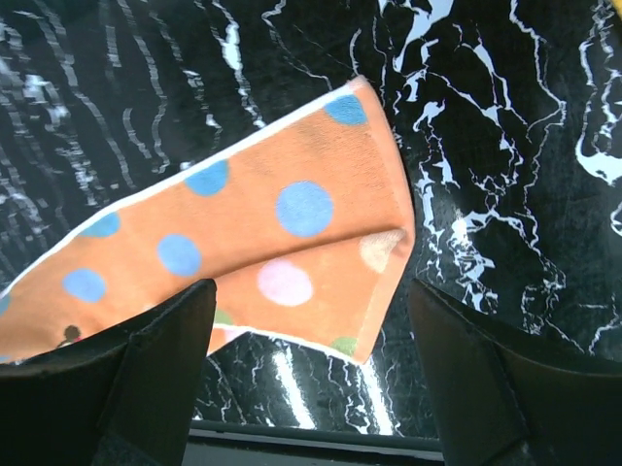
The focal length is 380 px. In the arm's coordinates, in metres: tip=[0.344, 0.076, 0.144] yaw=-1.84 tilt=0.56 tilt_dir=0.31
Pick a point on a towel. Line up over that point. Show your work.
Towel: pixel (296, 216)
Where the gripper would land: (374, 193)
Offset right in the picture ≈ -0.057 m
Offset up in the picture ≈ -0.023 m
Picture right, in the arm's axes = (cos(yaw), sin(yaw)) = (cos(-1.84), sin(-1.84)) = (-0.266, -0.964)
Picture up, in the arm's axes = (-sin(yaw), cos(yaw)) = (0.964, -0.266)
Move = offset right × picture right + offset up × picture up = -0.057 × (-0.266, -0.964) + (-0.023) × (0.964, -0.266) = (-0.007, 0.061) m
New position = tip + move = (0.344, 0.076) + (-0.007, 0.061) = (0.337, 0.137) m
Length of the move = √((-0.007)² + 0.061²) = 0.061 m
Lined up before the move (within 0.02 m)? 0.061 ≥ 0.02, so no
